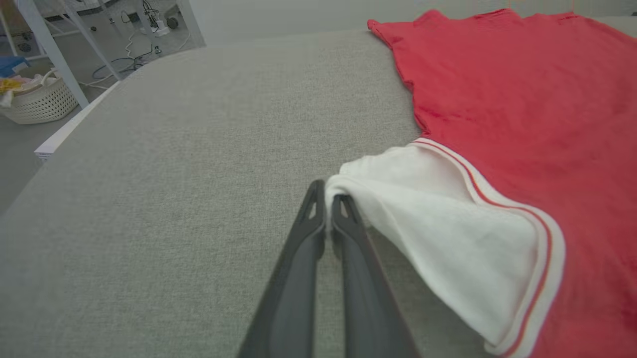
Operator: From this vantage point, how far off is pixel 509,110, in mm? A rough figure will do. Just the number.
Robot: 204
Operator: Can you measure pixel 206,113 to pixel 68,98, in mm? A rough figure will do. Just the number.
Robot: 1207
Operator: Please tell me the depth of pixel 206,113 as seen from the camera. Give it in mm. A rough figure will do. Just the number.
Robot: 251
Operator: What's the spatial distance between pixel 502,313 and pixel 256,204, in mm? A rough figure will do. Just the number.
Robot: 151
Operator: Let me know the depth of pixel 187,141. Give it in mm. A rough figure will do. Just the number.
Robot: 226
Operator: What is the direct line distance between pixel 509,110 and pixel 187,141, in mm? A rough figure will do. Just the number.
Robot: 288
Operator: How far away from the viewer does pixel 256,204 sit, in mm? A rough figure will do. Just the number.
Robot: 177
